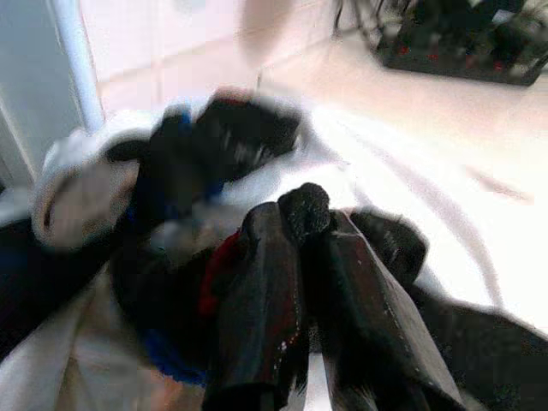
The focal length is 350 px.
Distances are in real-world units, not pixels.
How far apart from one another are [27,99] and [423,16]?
1.671 feet

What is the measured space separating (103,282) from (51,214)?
1.33 inches

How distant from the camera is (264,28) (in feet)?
1.322

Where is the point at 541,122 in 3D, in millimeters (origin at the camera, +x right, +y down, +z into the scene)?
(346, -100, 440)

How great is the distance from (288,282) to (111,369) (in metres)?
0.098

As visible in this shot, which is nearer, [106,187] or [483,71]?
[106,187]

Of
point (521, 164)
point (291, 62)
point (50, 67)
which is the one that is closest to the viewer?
point (50, 67)

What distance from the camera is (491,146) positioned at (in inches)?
15.15

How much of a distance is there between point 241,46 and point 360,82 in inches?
6.12

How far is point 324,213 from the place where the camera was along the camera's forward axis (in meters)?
0.086

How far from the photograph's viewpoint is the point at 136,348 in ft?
0.423

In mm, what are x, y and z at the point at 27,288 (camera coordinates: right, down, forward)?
(-84, 30, 121)

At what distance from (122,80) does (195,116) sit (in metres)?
0.147

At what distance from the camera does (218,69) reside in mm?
372

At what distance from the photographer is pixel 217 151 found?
0.523 ft

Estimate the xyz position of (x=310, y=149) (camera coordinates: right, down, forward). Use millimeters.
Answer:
(20, -26, 177)

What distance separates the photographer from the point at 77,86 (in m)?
0.249

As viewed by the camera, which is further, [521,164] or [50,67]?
[521,164]

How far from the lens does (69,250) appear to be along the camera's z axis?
133 millimetres

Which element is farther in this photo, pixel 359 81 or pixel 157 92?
pixel 359 81

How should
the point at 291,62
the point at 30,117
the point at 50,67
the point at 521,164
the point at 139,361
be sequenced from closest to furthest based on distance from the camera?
the point at 139,361
the point at 50,67
the point at 30,117
the point at 521,164
the point at 291,62

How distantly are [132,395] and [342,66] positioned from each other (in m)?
0.440

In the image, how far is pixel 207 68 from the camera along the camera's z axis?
1.165 ft
